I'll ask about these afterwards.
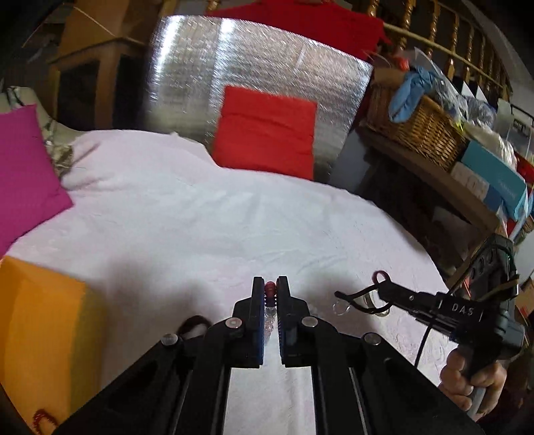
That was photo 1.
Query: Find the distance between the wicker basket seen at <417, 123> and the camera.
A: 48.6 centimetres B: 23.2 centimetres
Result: A
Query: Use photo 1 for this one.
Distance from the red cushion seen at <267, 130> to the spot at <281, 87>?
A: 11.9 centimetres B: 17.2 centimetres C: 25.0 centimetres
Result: C
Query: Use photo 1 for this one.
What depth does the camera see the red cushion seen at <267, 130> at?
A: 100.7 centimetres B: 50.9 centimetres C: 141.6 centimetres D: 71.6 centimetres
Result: D
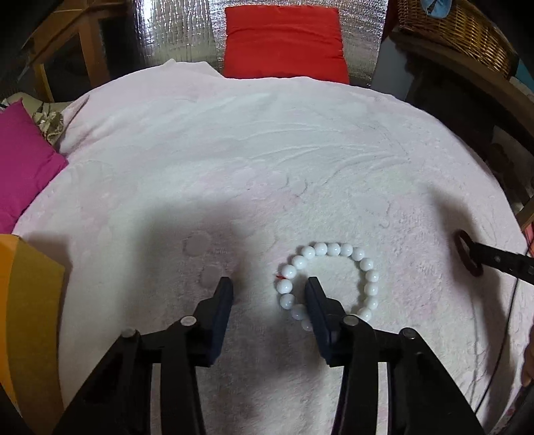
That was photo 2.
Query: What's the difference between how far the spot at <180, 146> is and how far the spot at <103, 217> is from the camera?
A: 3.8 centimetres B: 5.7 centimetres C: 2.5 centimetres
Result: B
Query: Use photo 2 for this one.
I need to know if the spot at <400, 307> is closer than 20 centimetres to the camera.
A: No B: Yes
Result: B
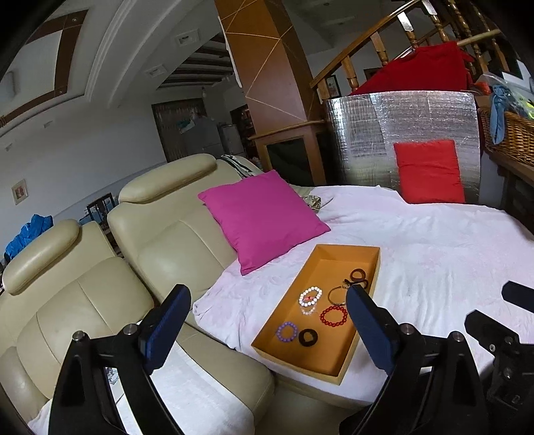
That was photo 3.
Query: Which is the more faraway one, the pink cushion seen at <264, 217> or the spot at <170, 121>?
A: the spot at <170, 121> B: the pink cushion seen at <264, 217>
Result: A
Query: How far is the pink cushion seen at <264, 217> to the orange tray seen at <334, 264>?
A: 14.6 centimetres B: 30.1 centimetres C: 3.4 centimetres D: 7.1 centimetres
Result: B
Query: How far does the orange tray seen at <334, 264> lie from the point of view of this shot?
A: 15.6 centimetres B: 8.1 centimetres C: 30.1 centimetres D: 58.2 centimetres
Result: D
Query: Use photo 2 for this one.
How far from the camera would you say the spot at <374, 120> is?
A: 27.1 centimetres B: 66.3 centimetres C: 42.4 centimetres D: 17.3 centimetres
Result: A
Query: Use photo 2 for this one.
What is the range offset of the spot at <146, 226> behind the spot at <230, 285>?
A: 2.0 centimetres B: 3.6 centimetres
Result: B
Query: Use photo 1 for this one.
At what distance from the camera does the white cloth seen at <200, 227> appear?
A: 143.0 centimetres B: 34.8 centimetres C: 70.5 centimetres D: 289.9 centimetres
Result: B
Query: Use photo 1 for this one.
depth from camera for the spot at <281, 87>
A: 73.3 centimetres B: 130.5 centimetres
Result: A
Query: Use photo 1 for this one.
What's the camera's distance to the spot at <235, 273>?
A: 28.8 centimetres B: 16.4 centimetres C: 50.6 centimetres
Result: A
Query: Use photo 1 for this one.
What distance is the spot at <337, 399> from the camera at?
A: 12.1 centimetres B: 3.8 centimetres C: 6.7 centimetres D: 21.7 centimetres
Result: B
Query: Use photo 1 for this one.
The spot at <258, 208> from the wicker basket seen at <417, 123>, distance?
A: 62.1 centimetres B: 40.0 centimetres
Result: A
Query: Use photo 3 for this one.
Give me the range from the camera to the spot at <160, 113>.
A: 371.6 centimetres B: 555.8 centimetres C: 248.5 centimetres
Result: A
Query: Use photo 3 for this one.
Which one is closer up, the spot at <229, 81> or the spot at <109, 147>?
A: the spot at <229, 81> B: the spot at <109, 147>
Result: B
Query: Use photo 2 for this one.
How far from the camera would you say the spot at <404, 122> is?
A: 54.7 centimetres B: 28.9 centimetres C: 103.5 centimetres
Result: B
